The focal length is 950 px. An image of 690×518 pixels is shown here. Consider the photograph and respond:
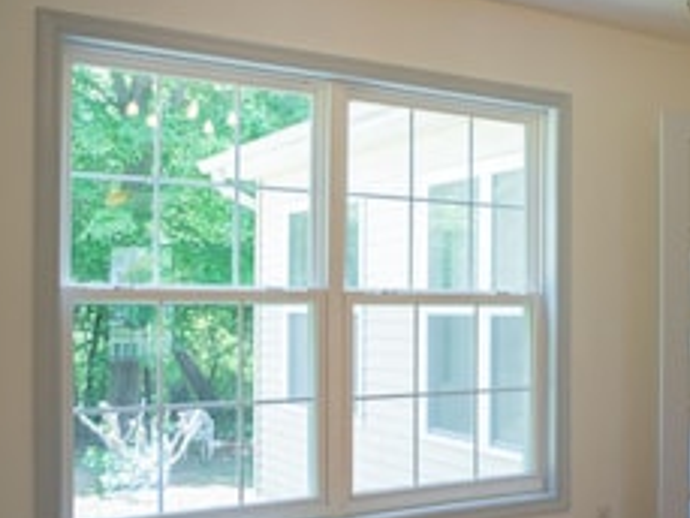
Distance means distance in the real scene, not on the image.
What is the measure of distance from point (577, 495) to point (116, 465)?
1.88m

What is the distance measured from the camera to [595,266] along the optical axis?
4.11 m

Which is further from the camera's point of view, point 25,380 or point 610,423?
point 610,423

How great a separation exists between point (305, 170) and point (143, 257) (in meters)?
0.67

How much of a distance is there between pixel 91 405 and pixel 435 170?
1552mm

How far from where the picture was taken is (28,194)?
328 centimetres

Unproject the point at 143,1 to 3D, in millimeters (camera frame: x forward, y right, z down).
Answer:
(3419, -629, -850)

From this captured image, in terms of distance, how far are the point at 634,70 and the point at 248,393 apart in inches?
88.4

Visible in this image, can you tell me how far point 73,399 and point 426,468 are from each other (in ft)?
4.41

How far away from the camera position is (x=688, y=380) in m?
3.80

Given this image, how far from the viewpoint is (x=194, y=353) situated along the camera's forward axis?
353 cm

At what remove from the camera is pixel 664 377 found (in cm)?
381

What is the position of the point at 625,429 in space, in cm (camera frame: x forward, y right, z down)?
(417, 128, 78)

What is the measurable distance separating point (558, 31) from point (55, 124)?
2042 mm

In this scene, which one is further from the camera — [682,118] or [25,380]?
[682,118]

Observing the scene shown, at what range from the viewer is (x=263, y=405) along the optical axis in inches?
142

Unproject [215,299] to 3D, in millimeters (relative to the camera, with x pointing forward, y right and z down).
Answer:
(3533, -424, 147)

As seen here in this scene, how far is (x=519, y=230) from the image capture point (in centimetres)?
410

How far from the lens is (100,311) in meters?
3.44

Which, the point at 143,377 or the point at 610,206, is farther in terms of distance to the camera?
the point at 610,206

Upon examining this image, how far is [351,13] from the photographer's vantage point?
3702 mm
